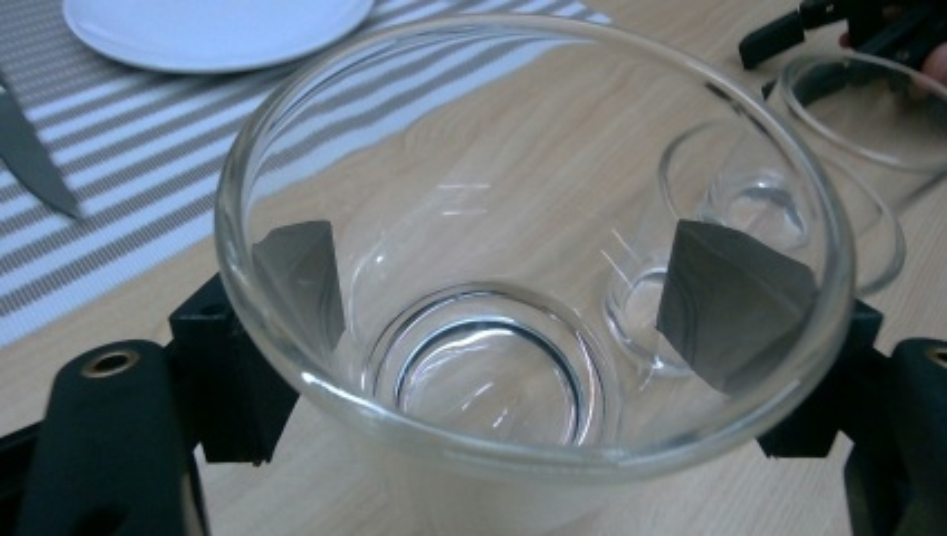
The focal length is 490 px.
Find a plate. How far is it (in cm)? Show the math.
Pixel: (173, 36)
Endpoints: (77, 36), (342, 36)
Size in the image = 342 - 77 = 265 px
Real size ≈ 16.1 cm
Depth = focal length × real size / size in the image = 490 × 16.1 / 265 = 29.8 cm
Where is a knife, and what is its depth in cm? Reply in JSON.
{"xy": [25, 155], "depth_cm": 25.4}
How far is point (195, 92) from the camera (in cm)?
29.8
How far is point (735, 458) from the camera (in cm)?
18.9
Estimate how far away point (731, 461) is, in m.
0.188
